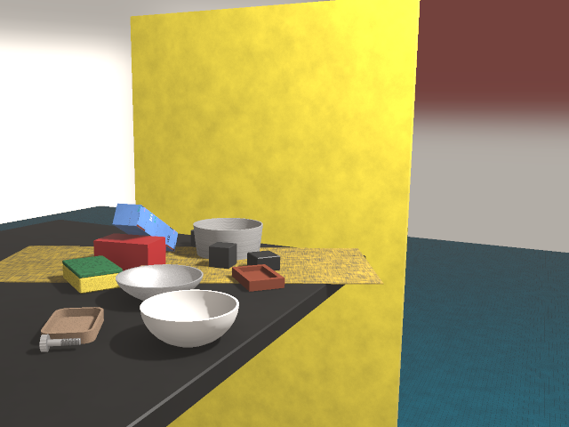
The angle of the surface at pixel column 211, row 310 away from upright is 34 degrees.
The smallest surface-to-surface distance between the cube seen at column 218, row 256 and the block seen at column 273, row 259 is 1 inch.
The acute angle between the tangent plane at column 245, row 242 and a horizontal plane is 83 degrees.
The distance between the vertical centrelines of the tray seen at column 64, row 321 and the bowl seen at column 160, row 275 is 6 inches.
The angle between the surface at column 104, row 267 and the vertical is 89 degrees.
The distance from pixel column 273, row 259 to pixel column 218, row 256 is 4 inches.
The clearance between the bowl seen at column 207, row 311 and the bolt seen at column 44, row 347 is 3 inches.
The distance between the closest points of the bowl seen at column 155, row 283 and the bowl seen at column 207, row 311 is 2 inches.
